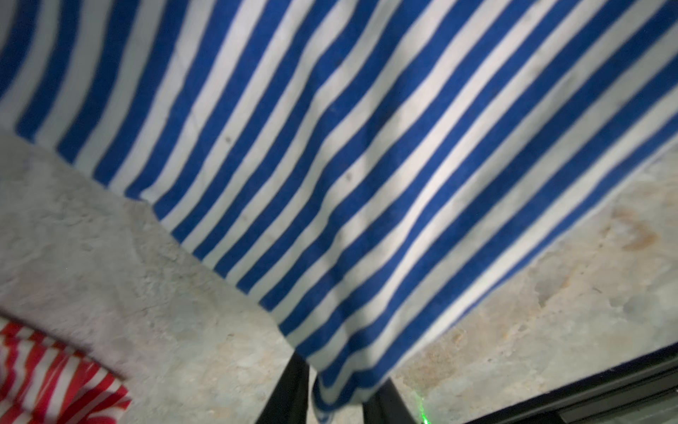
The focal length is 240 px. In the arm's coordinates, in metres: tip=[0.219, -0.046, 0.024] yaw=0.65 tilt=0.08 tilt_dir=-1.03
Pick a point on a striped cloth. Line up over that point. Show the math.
Striped cloth: at (509, 117)
Spot straight below the gripper: (332, 354)
Offset right in the image ≈ 0.048 m
Offset up in the image ≈ 0.081 m
Image right, in the arm's axes = (cos(yaw), sin(yaw)) = (cos(0.65), sin(0.65)) = (0.796, 0.605)
Image up, in the arm's axes = (-sin(yaw), cos(yaw)) = (-0.605, 0.796)
Move = offset right * image right + offset up * image up = 0.048 * (0.796, 0.605) + 0.081 * (-0.605, 0.796) = (-0.011, 0.094) m
Target = tip + move = (0.219, -0.046) + (-0.011, 0.094) = (0.208, 0.048) m
Distance to move = sqrt((-0.011)^2 + 0.094^2) = 0.095 m
Lined up already (within 0.02 m)? 0.095 >= 0.02, so no
